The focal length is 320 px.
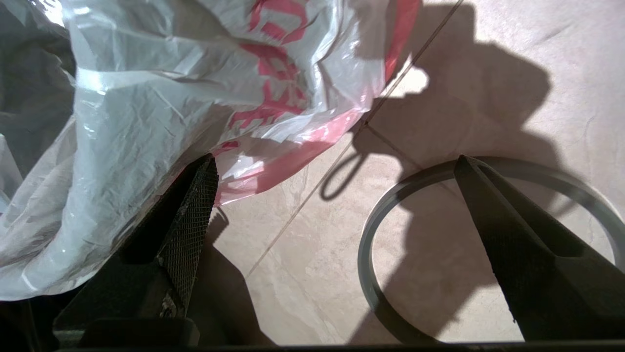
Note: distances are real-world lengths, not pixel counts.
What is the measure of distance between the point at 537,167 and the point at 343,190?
0.19m

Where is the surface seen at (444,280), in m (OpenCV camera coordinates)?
(0.149, 0.118, 0.354)

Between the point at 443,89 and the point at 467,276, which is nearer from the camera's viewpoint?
the point at 443,89

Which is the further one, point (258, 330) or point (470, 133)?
point (258, 330)

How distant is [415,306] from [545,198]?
0.620ft

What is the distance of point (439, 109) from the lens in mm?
296

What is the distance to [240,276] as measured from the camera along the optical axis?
0.47 meters

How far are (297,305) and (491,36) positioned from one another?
395 millimetres

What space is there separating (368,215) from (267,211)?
13.3cm

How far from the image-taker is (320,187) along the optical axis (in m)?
0.37

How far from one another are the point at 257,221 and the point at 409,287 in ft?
0.68

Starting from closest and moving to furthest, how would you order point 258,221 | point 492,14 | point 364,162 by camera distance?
point 492,14, point 364,162, point 258,221

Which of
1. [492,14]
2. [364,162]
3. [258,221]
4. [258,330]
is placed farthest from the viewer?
[258,330]

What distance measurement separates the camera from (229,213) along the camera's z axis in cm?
43.6

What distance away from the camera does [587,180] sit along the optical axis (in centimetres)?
27.1

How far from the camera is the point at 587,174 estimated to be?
0.27 metres

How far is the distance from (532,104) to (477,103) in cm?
4.4

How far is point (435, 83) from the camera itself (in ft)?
0.95

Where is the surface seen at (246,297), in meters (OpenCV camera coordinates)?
(-0.103, 0.185, 0.481)

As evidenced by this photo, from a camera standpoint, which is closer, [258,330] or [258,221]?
[258,221]

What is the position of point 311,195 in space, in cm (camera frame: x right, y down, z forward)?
(-0.2, 2.3, 37.9)

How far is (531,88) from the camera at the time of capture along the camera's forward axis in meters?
0.26

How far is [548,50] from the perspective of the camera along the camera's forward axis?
0.822 feet
